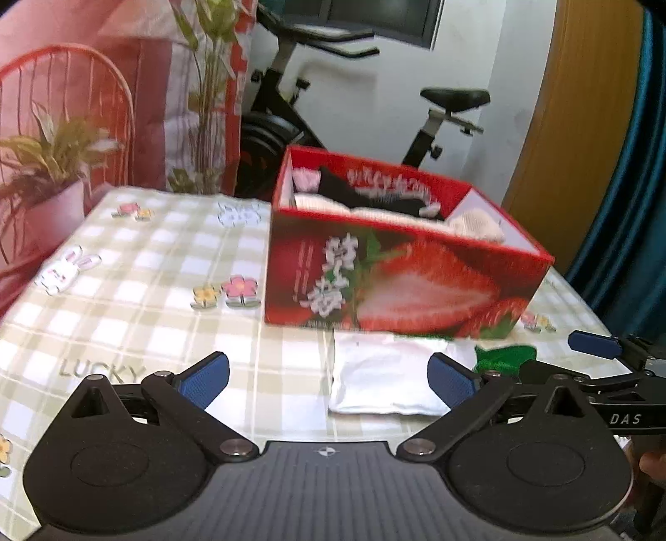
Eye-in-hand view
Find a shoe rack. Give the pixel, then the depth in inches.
No shoe rack in view, so I can't say.
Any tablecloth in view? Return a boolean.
true
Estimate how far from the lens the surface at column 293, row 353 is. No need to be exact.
~11 inches
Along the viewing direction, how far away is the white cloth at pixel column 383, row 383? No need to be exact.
~10 inches
